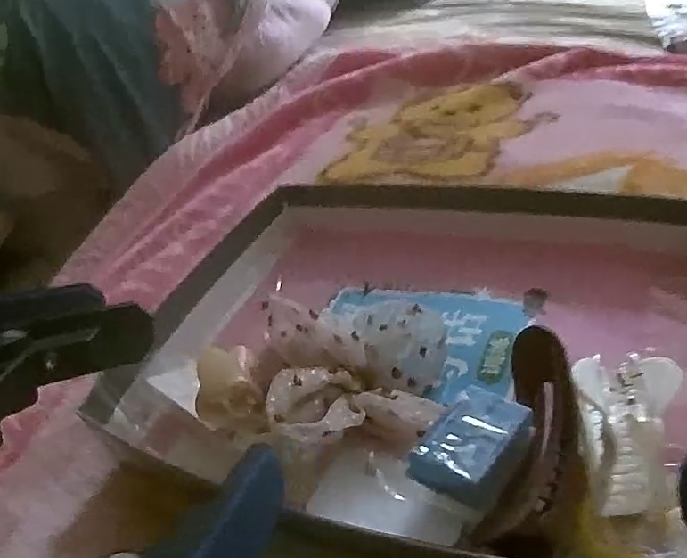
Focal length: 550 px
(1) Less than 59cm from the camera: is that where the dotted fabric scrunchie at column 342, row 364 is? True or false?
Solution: True.
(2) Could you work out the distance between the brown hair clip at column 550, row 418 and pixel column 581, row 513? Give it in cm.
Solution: 4.5cm.
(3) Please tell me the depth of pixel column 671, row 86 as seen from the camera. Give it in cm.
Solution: 47.6cm.
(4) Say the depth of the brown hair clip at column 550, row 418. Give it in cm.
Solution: 20.0cm.
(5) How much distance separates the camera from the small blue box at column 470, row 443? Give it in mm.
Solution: 182mm.
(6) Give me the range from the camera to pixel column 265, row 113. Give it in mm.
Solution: 629mm.
